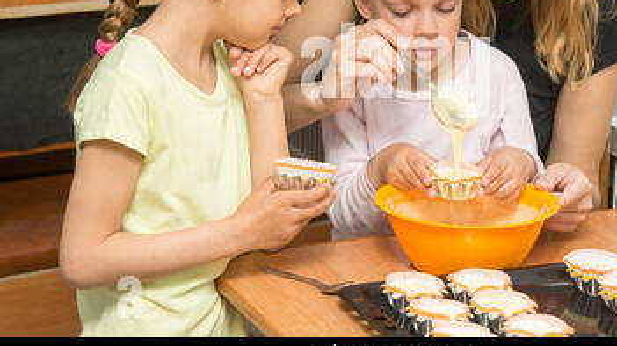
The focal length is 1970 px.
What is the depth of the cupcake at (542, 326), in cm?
216.4
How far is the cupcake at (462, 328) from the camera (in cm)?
215.0
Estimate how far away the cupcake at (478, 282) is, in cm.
226.9
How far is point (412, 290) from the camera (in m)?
2.249
